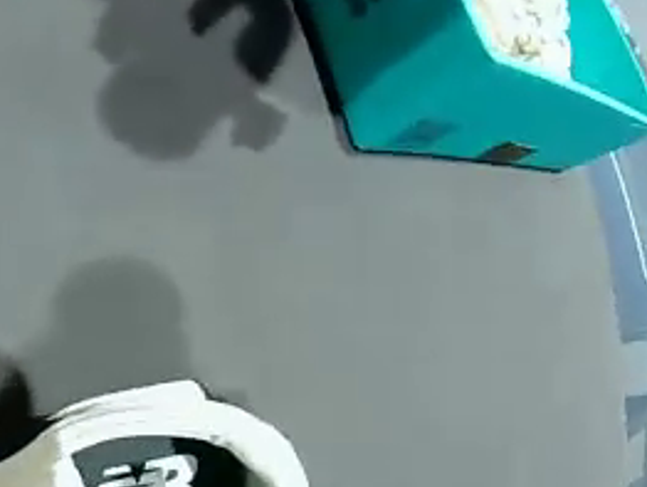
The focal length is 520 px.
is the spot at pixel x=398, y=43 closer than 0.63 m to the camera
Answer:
Yes
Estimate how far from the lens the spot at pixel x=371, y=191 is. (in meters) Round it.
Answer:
About 0.38 m
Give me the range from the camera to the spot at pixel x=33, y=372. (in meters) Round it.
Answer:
About 0.23 m
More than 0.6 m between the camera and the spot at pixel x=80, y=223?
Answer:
No
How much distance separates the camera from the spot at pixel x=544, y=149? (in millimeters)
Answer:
About 441 mm
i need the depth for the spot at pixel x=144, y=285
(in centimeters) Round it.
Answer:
About 28 cm
